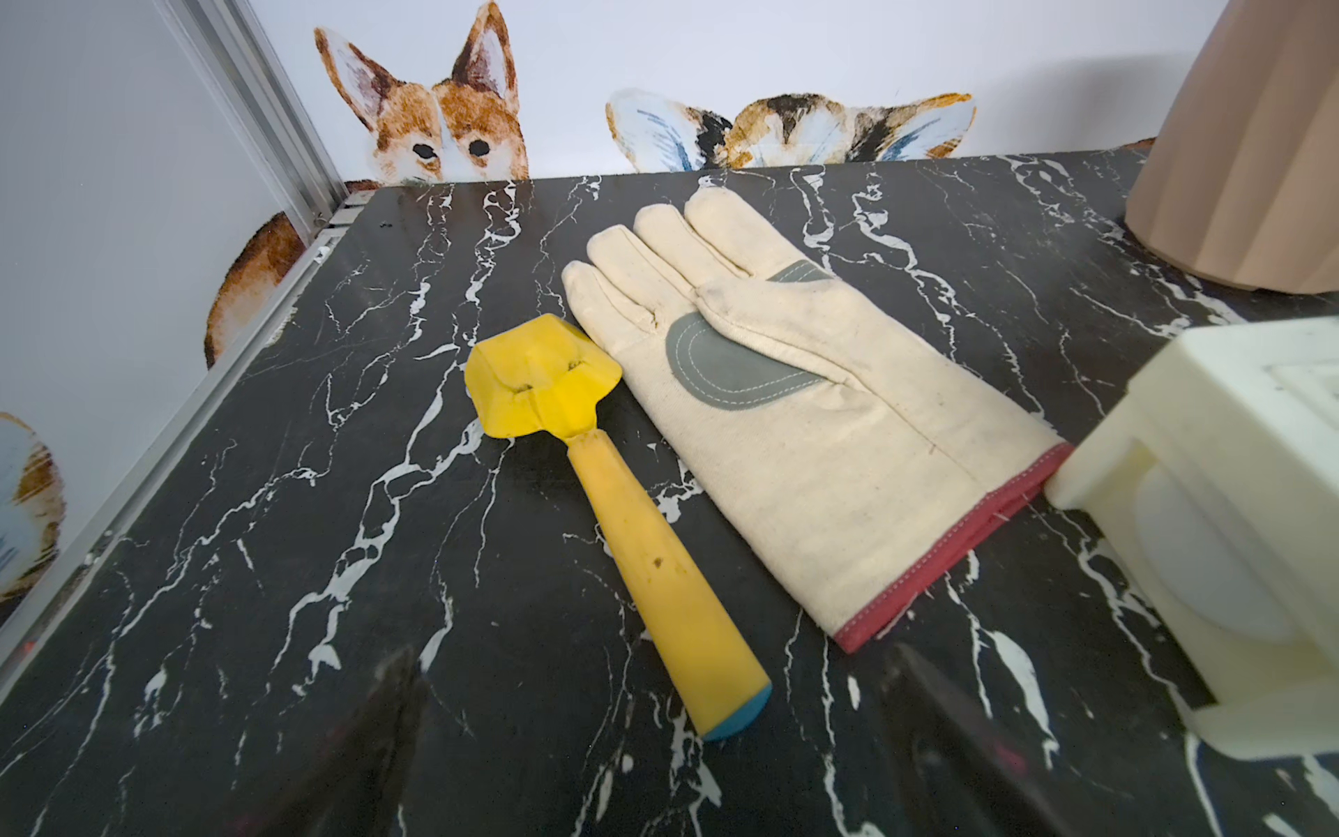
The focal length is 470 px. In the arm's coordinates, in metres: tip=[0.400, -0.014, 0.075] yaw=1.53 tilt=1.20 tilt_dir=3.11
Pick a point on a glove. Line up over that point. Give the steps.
Glove: pixel (798, 407)
Going straight down, the gripper lands at: (663, 737)
Gap right in the picture ≈ 0.063 m
Gap up in the picture ≈ 0.116 m
Picture right, in the arm's axes = (cos(yaw), sin(yaw)) = (cos(1.53), sin(1.53)) = (0.041, 0.999)
Picture up, in the arm's axes = (-sin(yaw), cos(yaw)) = (-0.999, 0.041)
Move = gap right * picture right + gap up * picture up = 0.063 * (0.041, 0.999) + 0.116 * (-0.999, 0.041) = (-0.113, 0.068) m
Target = tip + move = (0.400, -0.014) + (-0.113, 0.068) = (0.287, 0.054) m
Length of the move = sqrt((-0.113)^2 + 0.068^2) = 0.132 m
Already lined up (within 0.02 m)? 0.132 >= 0.02, so no
